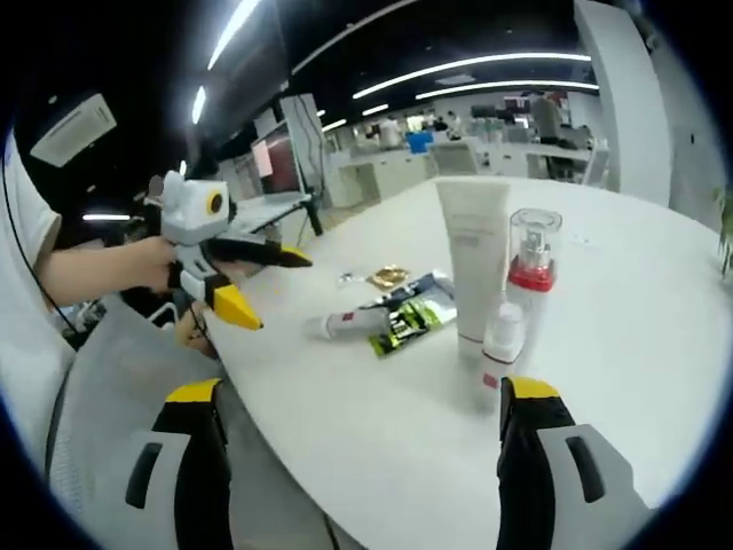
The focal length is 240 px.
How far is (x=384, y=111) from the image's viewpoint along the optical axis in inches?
178.40

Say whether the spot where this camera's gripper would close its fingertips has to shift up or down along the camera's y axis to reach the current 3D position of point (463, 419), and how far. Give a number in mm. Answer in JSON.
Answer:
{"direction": "down", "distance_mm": 81}

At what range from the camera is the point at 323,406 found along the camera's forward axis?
244 millimetres

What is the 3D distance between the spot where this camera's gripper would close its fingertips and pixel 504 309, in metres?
0.089

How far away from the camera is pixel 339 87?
4.128 m

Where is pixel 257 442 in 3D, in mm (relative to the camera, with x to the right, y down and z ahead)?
(-123, 195, 215)

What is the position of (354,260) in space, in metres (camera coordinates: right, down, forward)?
(-0.018, -0.034, 0.536)

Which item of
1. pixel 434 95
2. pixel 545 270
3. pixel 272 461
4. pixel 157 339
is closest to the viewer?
pixel 545 270

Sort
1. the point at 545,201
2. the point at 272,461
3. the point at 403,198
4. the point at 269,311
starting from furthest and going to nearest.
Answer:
1. the point at 403,198
2. the point at 545,201
3. the point at 269,311
4. the point at 272,461

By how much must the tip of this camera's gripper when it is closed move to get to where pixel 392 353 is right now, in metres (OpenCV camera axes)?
(0.025, 0.040, 0.161)

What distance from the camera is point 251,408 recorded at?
0.256 metres

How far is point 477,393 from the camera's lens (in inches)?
8.12

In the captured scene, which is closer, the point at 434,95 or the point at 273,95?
the point at 273,95

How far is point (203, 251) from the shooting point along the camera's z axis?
8.66 inches

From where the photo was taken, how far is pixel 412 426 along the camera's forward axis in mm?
198

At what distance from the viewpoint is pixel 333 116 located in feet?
15.269

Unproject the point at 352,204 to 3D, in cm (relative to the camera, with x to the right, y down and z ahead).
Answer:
(-15.9, -110.1, 362.7)

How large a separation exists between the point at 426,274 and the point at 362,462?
1.020 feet

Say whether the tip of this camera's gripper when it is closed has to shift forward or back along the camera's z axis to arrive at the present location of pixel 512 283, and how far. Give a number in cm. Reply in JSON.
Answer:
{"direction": "forward", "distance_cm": 3.0}

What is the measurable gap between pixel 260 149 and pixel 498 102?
522.4 centimetres

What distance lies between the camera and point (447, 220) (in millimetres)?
189

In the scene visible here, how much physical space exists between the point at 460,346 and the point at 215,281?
0.257 m

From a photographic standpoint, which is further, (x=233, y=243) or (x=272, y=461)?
(x=233, y=243)

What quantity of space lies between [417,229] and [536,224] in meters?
0.473

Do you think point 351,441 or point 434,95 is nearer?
point 351,441

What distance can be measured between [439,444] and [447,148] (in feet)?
6.911

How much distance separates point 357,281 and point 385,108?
5533 millimetres
